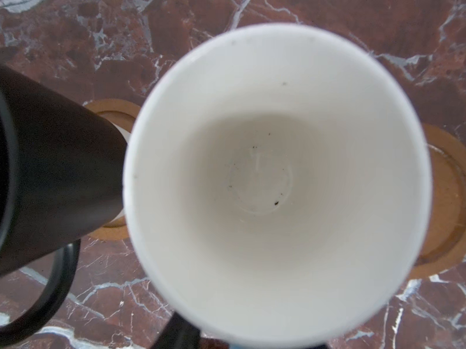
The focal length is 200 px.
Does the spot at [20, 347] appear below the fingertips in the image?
yes

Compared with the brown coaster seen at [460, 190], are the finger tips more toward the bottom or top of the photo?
bottom

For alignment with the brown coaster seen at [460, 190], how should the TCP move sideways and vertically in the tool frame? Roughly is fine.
right 166 mm, up 14 mm

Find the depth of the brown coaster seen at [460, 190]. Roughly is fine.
about 144 mm

